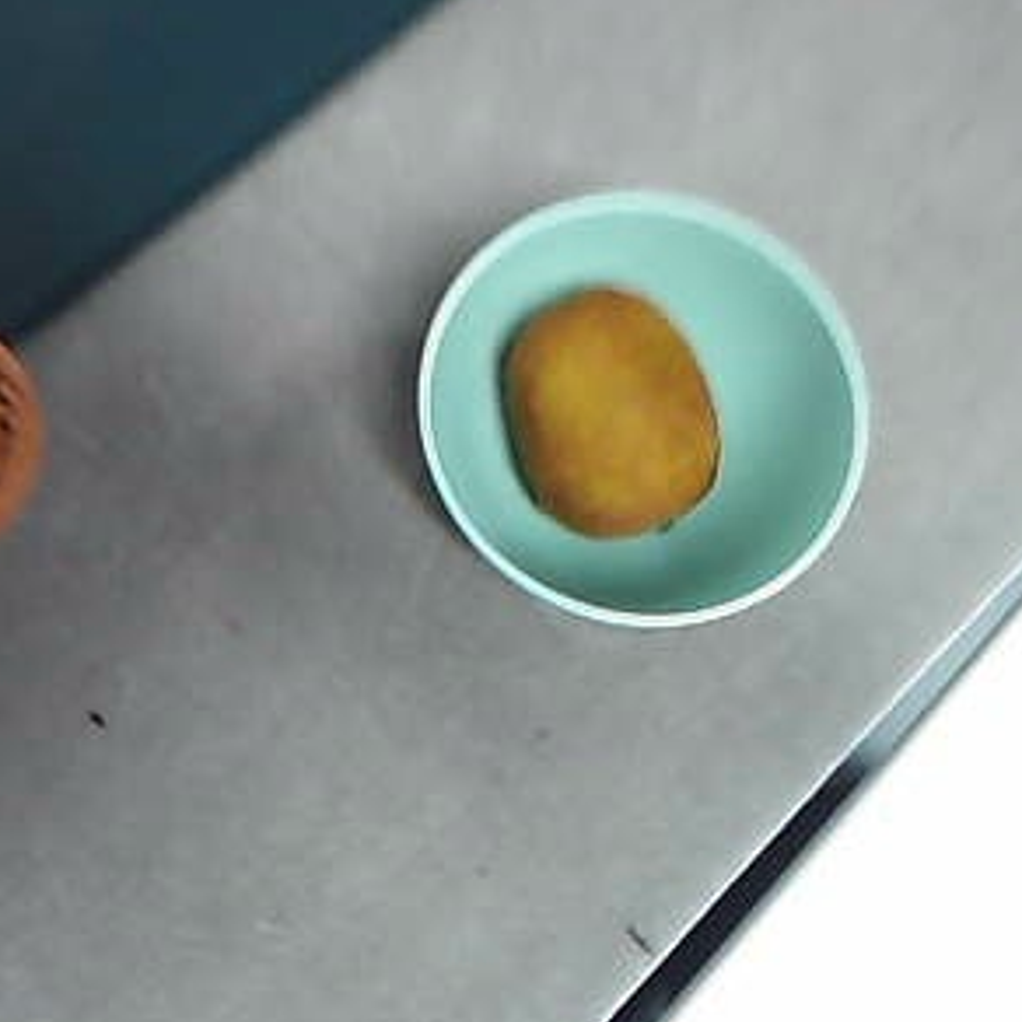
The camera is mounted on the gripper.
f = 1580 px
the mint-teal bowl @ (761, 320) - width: 0.122 metres
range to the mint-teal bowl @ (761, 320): 0.452 metres
